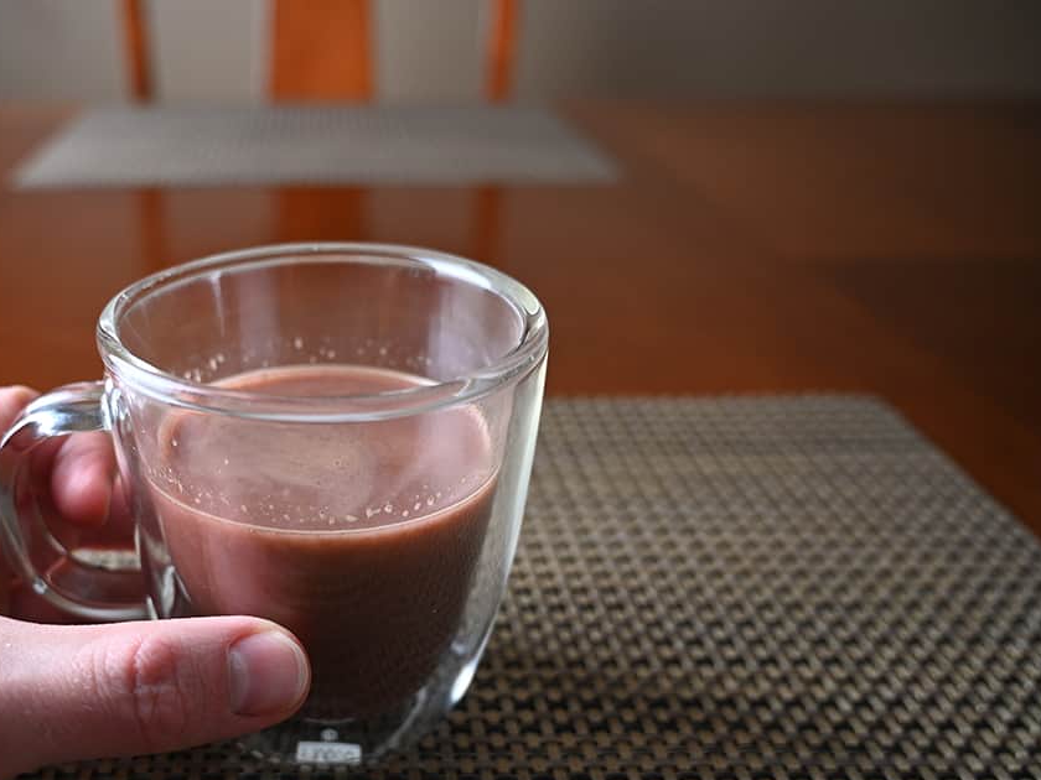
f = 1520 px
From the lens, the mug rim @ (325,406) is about 31.4 centimeters away.
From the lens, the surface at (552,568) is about 44.1 centimeters away.
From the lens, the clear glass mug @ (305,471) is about 33.5 centimeters away.
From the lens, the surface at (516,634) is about 41.2 centimeters away.
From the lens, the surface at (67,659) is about 30.5 centimeters away.
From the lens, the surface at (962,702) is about 37.9 centimeters away.
